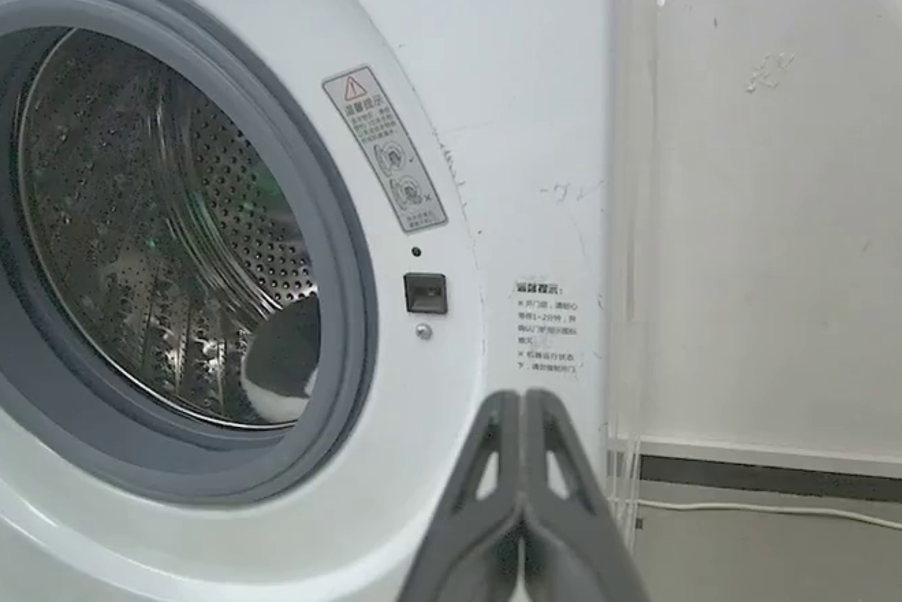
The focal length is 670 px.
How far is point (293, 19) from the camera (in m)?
0.31
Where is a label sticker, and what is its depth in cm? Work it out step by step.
Pixel: (354, 92)
Opposite edges: (344, 72), (430, 226)
Size in pixels = √((430 - 344)² + (226 - 72)²) = 176 px
Real size ≈ 8.1 cm
Distance = focal length × real size / size in pixels = 670 × 8.1 / 176 = 30.8 cm
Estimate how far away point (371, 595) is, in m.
0.44
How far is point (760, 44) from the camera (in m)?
0.70
